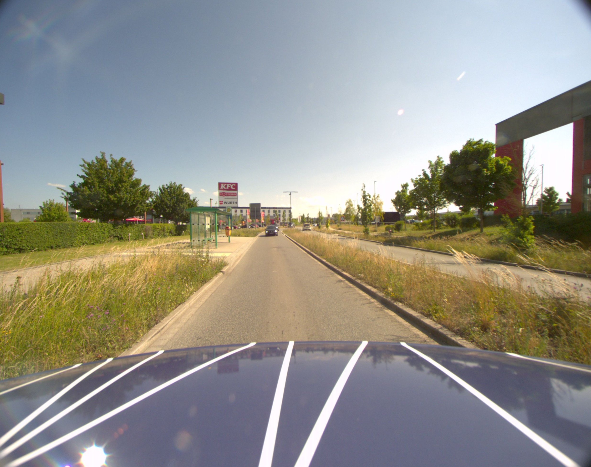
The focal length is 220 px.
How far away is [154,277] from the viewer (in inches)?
177

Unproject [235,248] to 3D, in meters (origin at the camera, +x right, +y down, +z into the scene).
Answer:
(-4.10, 1.02, 14.81)

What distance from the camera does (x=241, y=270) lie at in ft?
28.1

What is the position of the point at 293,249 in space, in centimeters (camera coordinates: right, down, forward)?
(-14, 111, 1465)

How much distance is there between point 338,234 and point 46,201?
136ft

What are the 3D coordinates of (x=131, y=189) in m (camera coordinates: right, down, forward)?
(-12.52, -3.35, 16.37)

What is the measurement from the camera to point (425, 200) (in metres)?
24.6

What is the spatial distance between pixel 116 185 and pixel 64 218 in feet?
80.0

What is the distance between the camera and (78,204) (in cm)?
1451

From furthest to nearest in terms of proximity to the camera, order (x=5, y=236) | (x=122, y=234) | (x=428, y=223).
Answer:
(x=428, y=223), (x=122, y=234), (x=5, y=236)

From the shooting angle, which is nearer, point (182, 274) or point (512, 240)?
point (182, 274)

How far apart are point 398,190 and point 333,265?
2546cm

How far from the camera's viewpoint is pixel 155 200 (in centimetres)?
2373

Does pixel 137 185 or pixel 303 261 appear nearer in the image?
pixel 303 261

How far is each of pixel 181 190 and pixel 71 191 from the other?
435 inches

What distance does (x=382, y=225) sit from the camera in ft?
151

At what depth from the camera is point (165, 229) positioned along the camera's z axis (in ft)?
74.2

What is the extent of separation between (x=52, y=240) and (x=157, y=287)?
1194cm

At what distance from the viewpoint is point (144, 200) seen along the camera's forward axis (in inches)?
659

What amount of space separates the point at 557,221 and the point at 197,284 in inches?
746

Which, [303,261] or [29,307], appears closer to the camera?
[29,307]

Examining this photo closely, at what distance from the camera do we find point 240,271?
843 cm

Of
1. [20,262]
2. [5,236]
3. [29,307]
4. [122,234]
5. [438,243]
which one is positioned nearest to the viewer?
[29,307]
